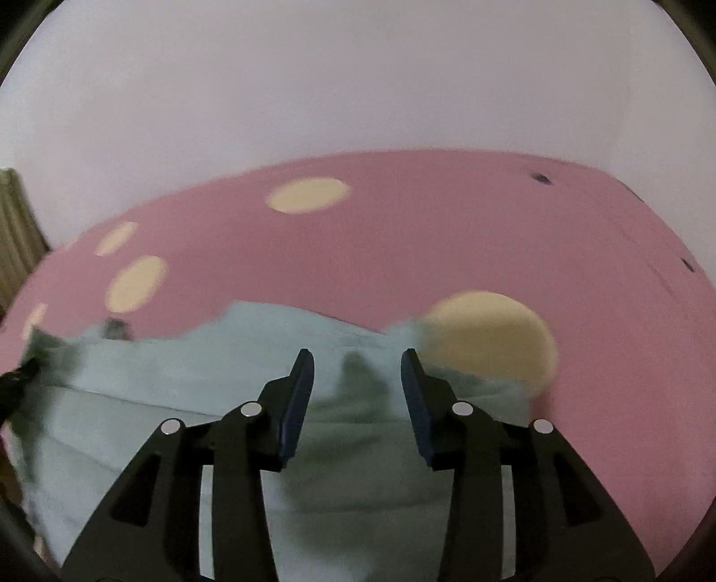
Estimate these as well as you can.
the point at column 258, row 184 depth: 384 mm.
the point at column 475, row 77 to the point at column 327, row 392 depth separation: 207 mm.
depth of the point at column 173, row 353: 172 mm.
